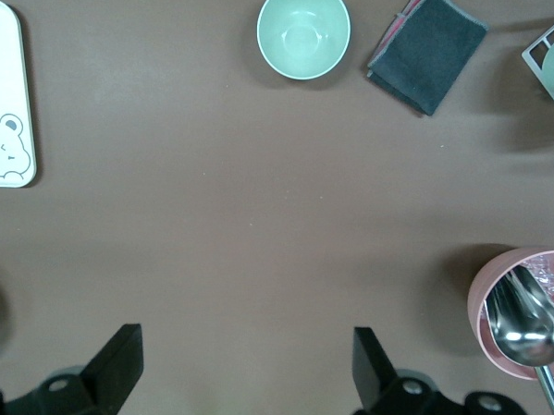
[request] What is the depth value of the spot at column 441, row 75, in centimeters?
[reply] approximately 49.8 cm
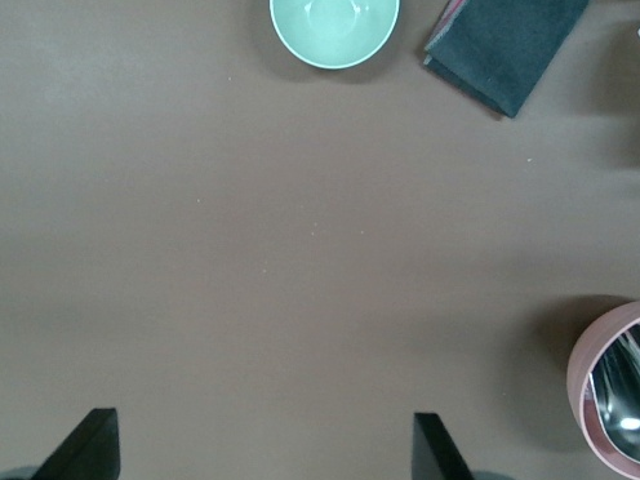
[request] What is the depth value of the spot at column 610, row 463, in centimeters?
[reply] approximately 53.2 cm
